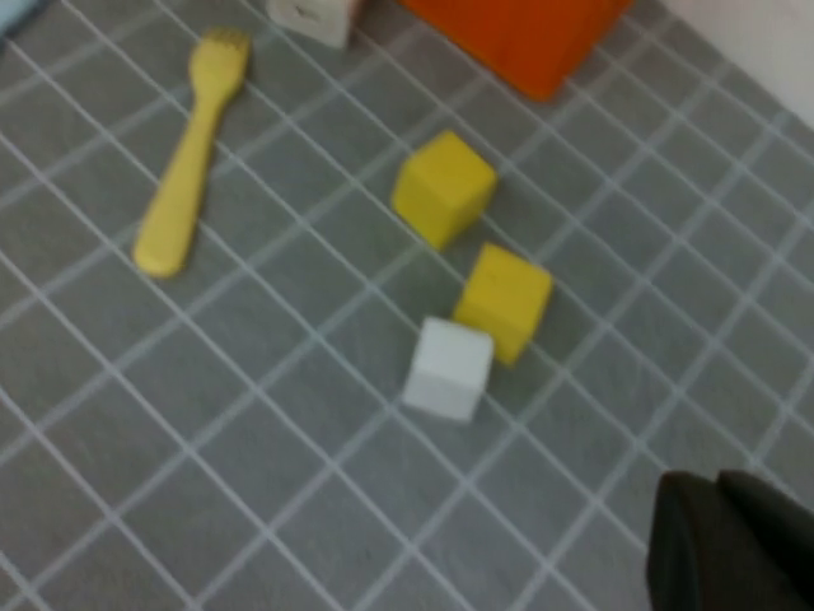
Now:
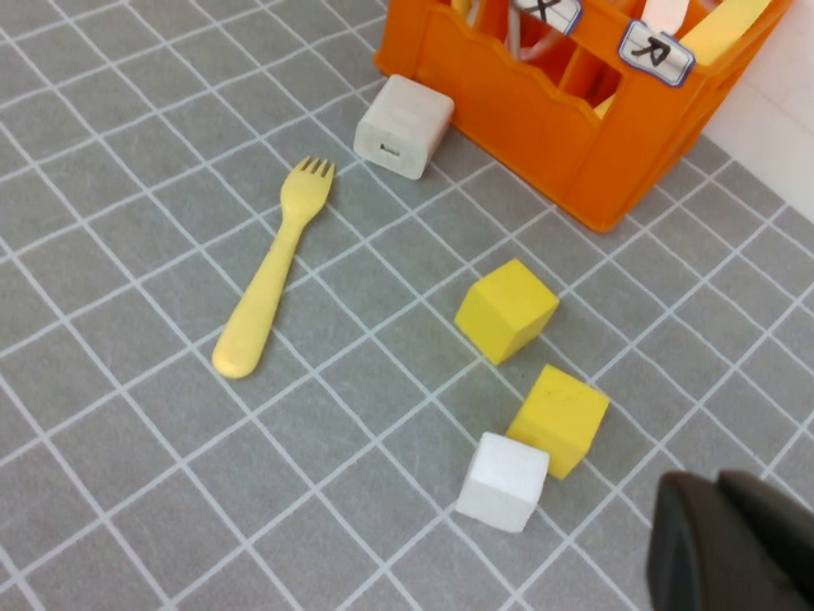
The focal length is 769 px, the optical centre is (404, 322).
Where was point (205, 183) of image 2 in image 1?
[107, 62]
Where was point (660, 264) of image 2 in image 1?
[602, 132]
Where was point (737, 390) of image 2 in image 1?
[682, 262]
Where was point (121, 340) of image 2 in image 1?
[30, 243]
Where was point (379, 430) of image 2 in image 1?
[319, 324]
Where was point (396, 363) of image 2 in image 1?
[332, 252]
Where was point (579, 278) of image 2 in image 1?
[518, 151]
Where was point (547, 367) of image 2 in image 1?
[488, 246]
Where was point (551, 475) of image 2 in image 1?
[498, 360]
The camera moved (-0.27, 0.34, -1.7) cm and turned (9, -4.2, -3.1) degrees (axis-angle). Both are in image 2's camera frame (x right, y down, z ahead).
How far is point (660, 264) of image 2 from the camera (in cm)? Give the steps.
Same point in image 1: (602, 132)
Lens distortion: small
Without the rotation = (602, 132) rotated by (-9, 4.2, 3.1) degrees = (664, 266)
Disparity in x = 664 - 660 = 4 px, too small to triangulate
Depth ≈ 48.9 cm
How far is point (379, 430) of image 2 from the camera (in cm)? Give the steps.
Same point in image 1: (319, 324)
Lens distortion: small
Without the rotation = (319, 324) rotated by (-9, 4.2, 3.1) degrees = (372, 442)
Disparity in y = 442 - 430 = 12 px
Pixels from centre = 442 - 322 = 120 px
Depth = (focal length · move down - pixels from centre · move ahead) / disparity = (769 · 0.34 - 120 · (-1.7)) / 12 = (261.46 - (-204)) / 12 = 465.46 / 12 = 38.8 cm
